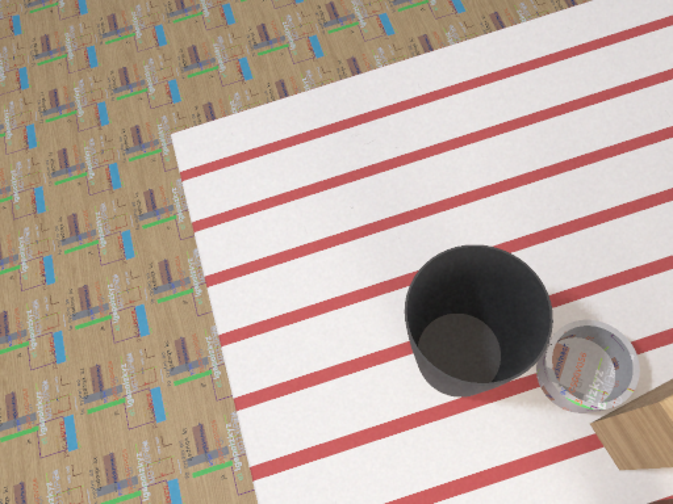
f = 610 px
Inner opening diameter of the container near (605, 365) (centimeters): 6
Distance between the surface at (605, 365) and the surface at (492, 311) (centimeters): 11
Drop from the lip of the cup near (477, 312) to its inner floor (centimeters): 13
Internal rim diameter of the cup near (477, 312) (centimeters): 9
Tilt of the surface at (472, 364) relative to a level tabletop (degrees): 0
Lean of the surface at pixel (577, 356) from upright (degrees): 90
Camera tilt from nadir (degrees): 22
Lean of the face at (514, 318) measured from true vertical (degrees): 5
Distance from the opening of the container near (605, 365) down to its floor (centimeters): 4
